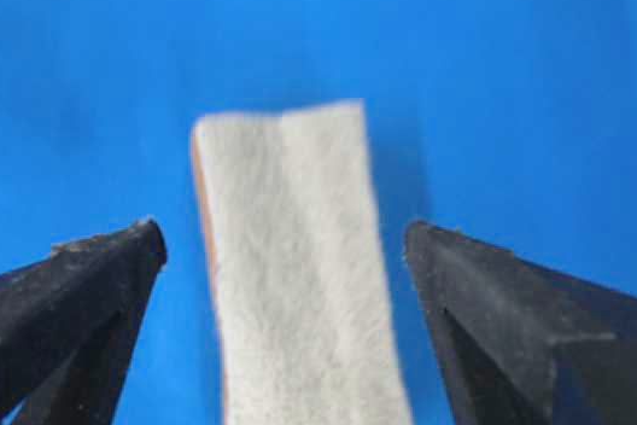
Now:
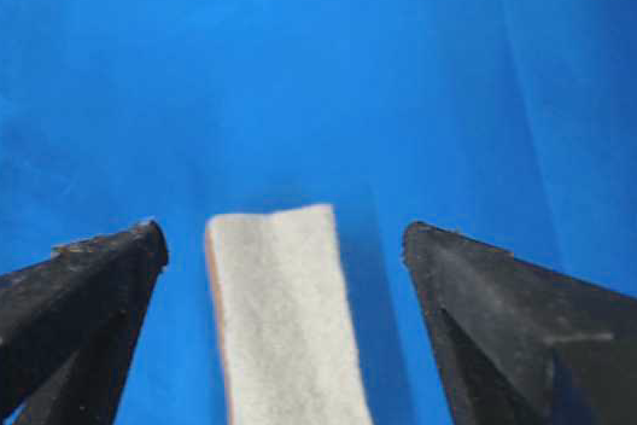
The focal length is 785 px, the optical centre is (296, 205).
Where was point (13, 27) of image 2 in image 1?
out of view
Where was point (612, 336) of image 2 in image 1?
on the gripper
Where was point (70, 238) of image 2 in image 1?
[14, 141]
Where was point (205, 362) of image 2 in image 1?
[192, 310]
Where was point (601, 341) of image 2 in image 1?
on the gripper
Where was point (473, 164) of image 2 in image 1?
[546, 50]
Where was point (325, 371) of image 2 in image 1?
[348, 333]
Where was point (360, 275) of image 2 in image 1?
[394, 198]
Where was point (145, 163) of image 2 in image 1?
[112, 40]
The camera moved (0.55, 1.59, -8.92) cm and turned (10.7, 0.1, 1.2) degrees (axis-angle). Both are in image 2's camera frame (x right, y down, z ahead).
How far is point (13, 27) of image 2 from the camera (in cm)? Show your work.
In image 1: out of view, so can't triangulate
Estimated depth ≈ 41.4 cm
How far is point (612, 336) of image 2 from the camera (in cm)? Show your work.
In image 1: it moves with the camera, so can't triangulate
Estimated depth ≈ 8.6 cm
